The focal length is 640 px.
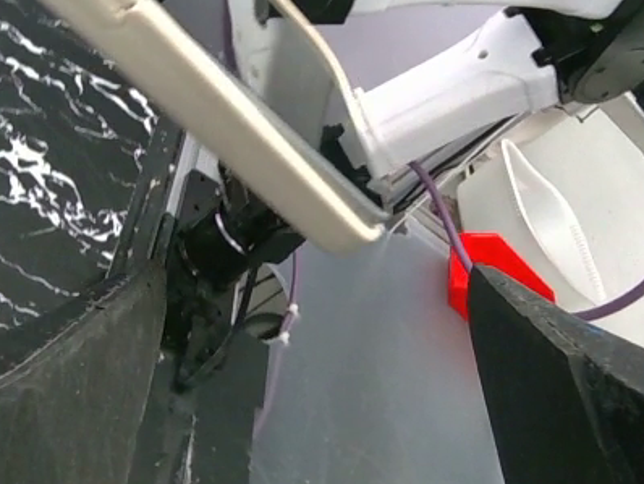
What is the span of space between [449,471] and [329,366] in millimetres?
181

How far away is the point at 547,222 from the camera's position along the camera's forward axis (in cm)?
125.7

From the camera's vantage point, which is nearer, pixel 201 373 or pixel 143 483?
pixel 143 483

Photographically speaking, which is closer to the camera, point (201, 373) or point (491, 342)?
point (491, 342)

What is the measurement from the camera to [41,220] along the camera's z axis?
0.472 metres

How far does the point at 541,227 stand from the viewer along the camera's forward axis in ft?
4.047

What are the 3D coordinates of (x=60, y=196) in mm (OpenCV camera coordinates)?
(-206, -36, 496)

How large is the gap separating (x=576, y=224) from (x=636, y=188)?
1.409 metres

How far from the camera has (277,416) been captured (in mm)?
544

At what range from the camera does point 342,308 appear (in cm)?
69.1

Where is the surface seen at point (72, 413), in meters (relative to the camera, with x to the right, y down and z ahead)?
(-0.037, 0.025, 0.096)

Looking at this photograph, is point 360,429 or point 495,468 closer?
point 360,429

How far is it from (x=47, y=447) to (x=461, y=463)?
26.48 inches

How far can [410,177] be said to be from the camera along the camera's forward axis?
78.2 centimetres

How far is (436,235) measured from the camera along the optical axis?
92.8cm

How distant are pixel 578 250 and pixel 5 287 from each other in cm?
108.9

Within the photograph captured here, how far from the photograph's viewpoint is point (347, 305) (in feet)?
2.290

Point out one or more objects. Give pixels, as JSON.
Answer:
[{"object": "thin cream strip", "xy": [308, 31]}]
